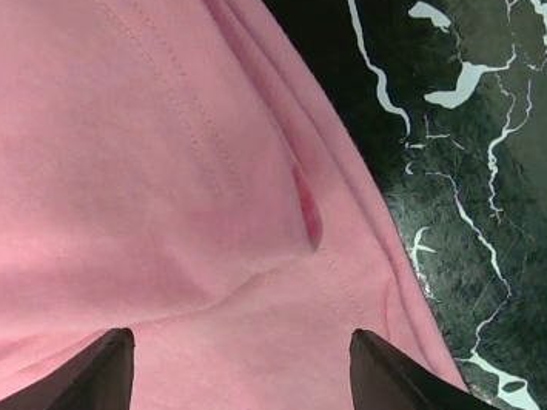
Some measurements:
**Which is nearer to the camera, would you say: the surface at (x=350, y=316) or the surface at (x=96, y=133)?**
surface at (x=96, y=133)

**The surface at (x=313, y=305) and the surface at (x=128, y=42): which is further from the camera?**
surface at (x=313, y=305)

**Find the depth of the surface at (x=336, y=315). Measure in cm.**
19.7

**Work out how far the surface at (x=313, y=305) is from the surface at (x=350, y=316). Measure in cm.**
1.3

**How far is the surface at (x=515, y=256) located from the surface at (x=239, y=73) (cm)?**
10.1

